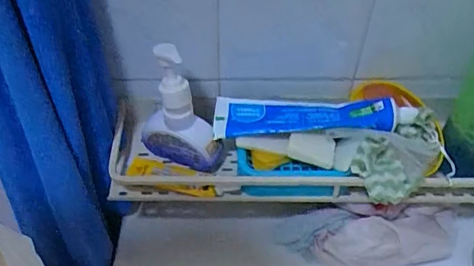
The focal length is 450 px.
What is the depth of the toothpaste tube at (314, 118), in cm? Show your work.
Opposite edges: (212, 117), (415, 117)
Real size ≈ 21.7 cm
Apparent size = 415 - 212 = 203 px
Depth = focal length × real size / apparent size = 450 × 21.7 / 203 = 48.1 cm
